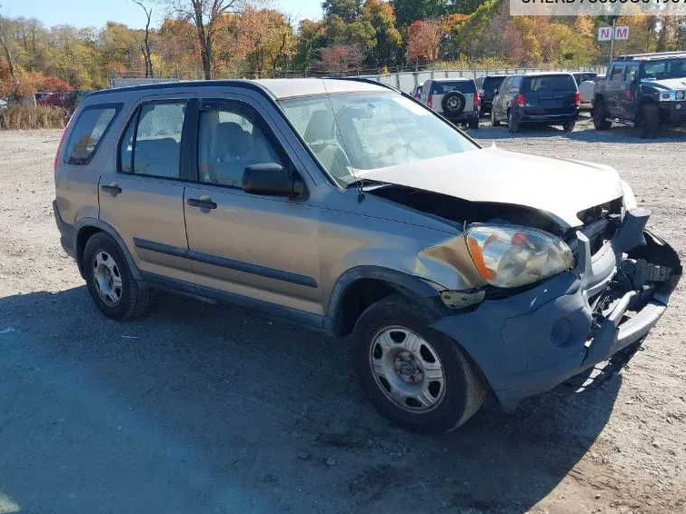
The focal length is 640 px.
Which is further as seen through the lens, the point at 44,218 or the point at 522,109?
the point at 522,109

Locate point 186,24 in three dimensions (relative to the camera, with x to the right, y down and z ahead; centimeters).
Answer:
(-874, -1302, 3596)

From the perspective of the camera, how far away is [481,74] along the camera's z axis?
37.8 meters

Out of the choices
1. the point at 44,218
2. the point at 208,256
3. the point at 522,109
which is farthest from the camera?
the point at 522,109

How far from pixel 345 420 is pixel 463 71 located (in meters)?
36.3

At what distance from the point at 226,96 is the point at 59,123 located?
2982 centimetres

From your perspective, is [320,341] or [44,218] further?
[44,218]

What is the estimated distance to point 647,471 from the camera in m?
3.23

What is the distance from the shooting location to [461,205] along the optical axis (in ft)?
12.0

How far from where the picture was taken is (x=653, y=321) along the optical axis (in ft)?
12.2

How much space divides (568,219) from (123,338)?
11.7 feet

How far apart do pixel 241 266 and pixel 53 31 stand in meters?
72.9

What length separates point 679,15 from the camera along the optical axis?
48.0 metres

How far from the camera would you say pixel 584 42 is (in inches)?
2163

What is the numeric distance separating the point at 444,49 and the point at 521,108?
46716 mm

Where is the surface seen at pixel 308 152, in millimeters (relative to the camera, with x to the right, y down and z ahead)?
(-212, -644, 3957)

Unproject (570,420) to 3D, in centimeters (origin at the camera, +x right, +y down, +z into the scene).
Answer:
(130, 94, 371)

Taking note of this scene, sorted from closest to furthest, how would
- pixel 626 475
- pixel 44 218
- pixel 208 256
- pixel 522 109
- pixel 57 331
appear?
1. pixel 626 475
2. pixel 208 256
3. pixel 57 331
4. pixel 44 218
5. pixel 522 109

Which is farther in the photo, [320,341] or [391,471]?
[320,341]

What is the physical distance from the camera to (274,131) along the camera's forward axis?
4.09 metres

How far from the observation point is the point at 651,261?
4.35 meters

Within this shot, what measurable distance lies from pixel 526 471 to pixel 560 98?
17.7 meters

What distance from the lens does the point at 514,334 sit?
10.2 feet
